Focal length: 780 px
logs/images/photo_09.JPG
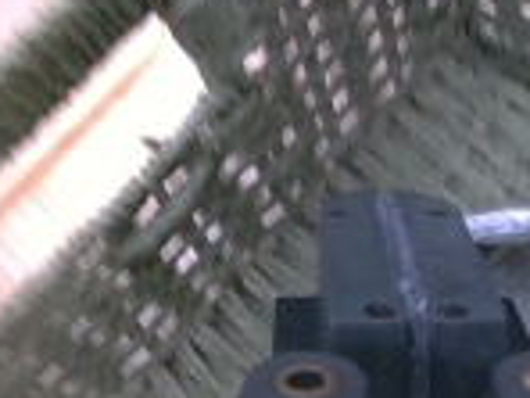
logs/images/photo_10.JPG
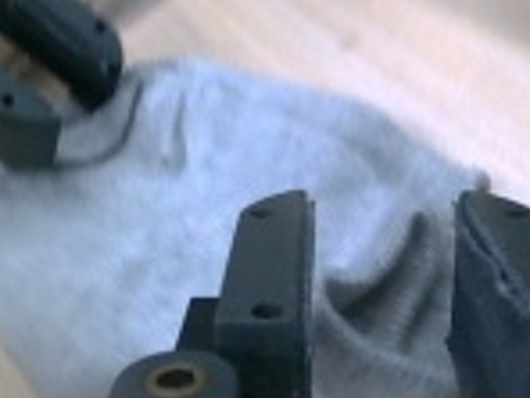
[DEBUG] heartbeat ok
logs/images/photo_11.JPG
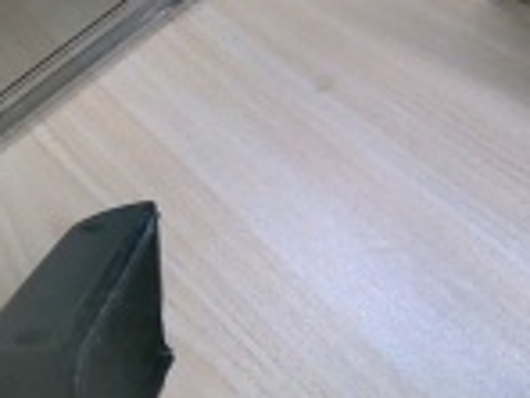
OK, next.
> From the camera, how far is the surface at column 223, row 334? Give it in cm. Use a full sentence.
Looking through the camera, the surface at column 223, row 334 is about 17.3 cm away.
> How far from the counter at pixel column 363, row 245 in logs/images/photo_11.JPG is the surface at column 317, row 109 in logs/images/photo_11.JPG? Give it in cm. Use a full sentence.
Measured point to point, the surface at column 317, row 109 in logs/images/photo_11.JPG and the counter at pixel column 363, row 245 in logs/images/photo_11.JPG are 4.8 cm apart.
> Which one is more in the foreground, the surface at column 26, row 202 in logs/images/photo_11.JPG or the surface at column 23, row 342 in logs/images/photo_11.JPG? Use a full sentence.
From the camera's viewpoint, the closer of the surface at column 26, row 202 in logs/images/photo_11.JPG and the surface at column 23, row 342 in logs/images/photo_11.JPG is the surface at column 23, row 342 in logs/images/photo_11.JPG.
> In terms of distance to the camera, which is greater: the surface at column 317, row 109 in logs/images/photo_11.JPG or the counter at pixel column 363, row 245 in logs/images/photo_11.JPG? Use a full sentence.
Between the surface at column 317, row 109 in logs/images/photo_11.JPG and the counter at pixel column 363, row 245 in logs/images/photo_11.JPG, the object deeper in the scene is the surface at column 317, row 109 in logs/images/photo_11.JPG.
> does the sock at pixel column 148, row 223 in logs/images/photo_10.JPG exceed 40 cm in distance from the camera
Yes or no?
No.
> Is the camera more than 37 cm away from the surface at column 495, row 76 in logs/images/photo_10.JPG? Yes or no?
No.
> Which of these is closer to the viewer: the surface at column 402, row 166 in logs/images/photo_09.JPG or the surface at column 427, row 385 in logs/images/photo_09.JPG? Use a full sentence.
Between the surface at column 402, row 166 in logs/images/photo_09.JPG and the surface at column 427, row 385 in logs/images/photo_09.JPG, the one that comes first in depth is the surface at column 427, row 385 in logs/images/photo_09.JPG.
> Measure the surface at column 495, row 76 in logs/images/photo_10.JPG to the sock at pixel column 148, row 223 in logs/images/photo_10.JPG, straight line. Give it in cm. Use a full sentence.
The segment joining the surface at column 495, row 76 in logs/images/photo_10.JPG and the sock at pixel column 148, row 223 in logs/images/photo_10.JPG has a length of 8.5 cm.
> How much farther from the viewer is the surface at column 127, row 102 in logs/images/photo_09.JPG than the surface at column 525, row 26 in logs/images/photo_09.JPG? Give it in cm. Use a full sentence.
The surface at column 127, row 102 in logs/images/photo_09.JPG is farther from the camera than the surface at column 525, row 26 in logs/images/photo_09.JPG by 6.6 cm.
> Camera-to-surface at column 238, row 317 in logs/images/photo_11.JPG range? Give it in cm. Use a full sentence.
From the lens, the surface at column 238, row 317 in logs/images/photo_11.JPG is about 17.4 cm away.
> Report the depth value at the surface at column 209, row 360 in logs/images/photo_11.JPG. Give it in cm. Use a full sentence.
The estimated depth of the surface at column 209, row 360 in logs/images/photo_11.JPG from the camera is 17.1 cm.
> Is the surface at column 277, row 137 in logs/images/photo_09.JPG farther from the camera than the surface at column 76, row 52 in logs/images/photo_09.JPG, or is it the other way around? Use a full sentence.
From the camera's viewpoint, the farther of the surface at column 277, row 137 in logs/images/photo_09.JPG and the surface at column 76, row 52 in logs/images/photo_09.JPG is the surface at column 277, row 137 in logs/images/photo_09.JPG.
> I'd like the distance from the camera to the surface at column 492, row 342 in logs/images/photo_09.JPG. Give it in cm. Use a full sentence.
Along the camera's viewing axis, the surface at column 492, row 342 in logs/images/photo_09.JPG is 7.9 cm out.
